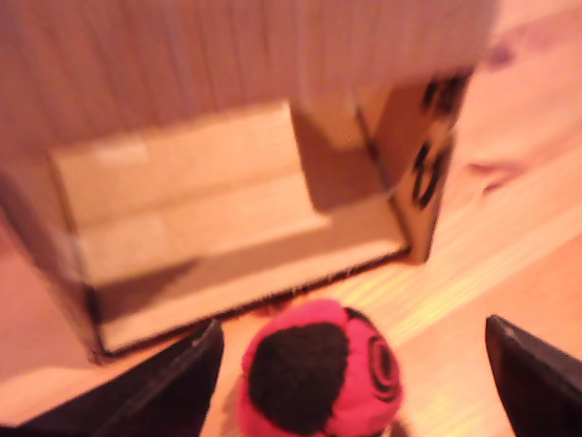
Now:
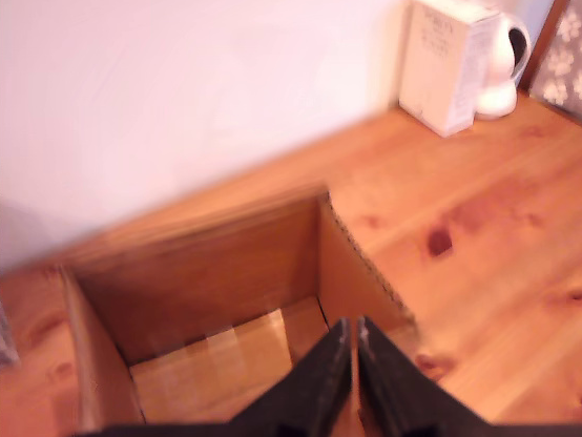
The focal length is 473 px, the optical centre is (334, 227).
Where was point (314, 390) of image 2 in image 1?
on the gripper
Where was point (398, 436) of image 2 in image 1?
on the gripper
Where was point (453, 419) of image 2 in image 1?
on the gripper
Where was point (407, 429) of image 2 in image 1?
on the gripper
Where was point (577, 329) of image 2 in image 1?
out of view
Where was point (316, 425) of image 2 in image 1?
on the gripper
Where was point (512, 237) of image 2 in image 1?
out of view
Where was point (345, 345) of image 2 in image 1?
on the gripper
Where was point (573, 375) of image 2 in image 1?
out of view
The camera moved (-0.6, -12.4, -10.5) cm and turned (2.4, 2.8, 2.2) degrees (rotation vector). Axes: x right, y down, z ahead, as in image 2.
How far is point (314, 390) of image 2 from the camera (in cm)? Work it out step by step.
In image 1: it moves with the camera, so can't triangulate
Estimated depth: about 8.8 cm
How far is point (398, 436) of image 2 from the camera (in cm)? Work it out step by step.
In image 1: it moves with the camera, so can't triangulate
Estimated depth: about 7.3 cm
